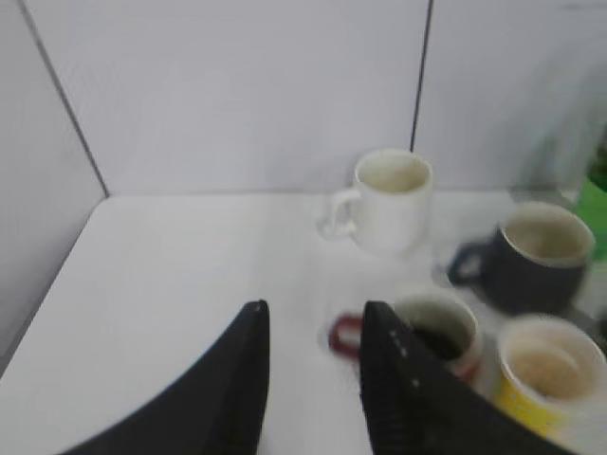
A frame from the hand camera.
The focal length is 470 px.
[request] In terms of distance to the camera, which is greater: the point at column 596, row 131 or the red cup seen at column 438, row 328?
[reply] The point at column 596, row 131
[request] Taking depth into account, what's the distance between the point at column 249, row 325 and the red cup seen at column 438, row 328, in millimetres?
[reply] About 323 millimetres
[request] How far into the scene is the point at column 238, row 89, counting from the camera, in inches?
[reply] About 20.1 inches
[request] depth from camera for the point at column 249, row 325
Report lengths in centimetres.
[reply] About 10.1 centimetres
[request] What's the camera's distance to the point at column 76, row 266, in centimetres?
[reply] About 52.5 centimetres
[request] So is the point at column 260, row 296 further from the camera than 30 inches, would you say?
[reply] No
